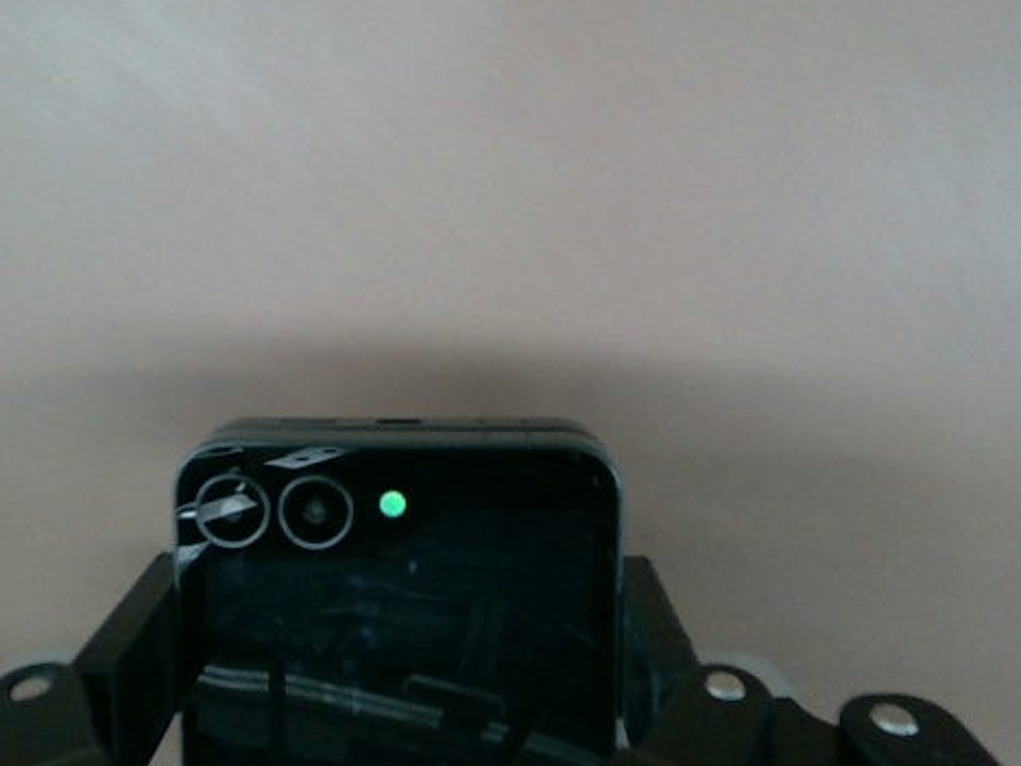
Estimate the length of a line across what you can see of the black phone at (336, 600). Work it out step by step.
True size ≈ 7.1 cm
Edges: (179, 600), (620, 600)
Apparent size = 620 − 179 = 441 px
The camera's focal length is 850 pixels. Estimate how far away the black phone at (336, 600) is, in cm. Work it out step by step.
Distance = focal length × true size / apparent size = 850 × 7.1 / 441 = 13.7 cm
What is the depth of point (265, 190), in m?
0.215
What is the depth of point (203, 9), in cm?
21.0
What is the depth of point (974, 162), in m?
0.235
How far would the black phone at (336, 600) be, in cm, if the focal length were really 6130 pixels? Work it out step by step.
Distance = focal length × true size / apparent size = 6130 × 7.1 / 441 = 98.7 cm
